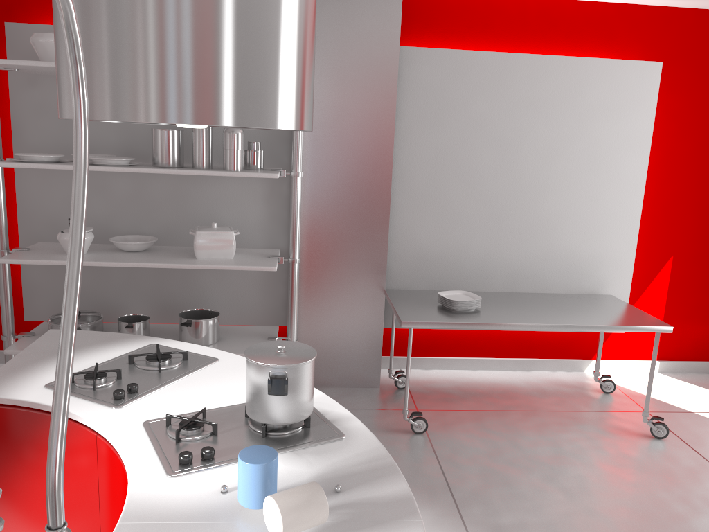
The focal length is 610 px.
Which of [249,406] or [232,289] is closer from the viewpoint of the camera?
[249,406]

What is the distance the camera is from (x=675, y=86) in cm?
424

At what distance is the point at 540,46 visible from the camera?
411 centimetres

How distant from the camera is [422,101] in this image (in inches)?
151

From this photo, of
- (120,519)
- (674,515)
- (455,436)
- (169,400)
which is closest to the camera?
(120,519)

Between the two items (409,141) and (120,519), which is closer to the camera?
(120,519)

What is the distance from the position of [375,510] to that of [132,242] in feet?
8.75

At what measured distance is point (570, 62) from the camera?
386cm

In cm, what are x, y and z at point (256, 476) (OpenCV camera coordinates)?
(-19, 42, 122)

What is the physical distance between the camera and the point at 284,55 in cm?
143

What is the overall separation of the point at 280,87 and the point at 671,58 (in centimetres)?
375

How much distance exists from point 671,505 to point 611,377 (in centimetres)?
167

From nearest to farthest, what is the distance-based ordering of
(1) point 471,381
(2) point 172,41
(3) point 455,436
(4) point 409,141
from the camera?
(2) point 172,41, (3) point 455,436, (4) point 409,141, (1) point 471,381

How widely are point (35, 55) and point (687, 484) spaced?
4.29 meters

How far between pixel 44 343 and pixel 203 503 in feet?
3.94

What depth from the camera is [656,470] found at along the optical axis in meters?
3.24

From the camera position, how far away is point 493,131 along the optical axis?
12.8ft

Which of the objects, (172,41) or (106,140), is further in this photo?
(106,140)

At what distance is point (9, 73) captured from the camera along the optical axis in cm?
361

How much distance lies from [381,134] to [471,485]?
2.08 m

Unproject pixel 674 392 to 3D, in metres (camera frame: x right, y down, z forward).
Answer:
(2.24, 0.88, 4.30)

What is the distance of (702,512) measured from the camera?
2.87 m

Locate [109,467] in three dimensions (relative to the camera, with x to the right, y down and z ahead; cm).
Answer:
(-62, 51, 156)
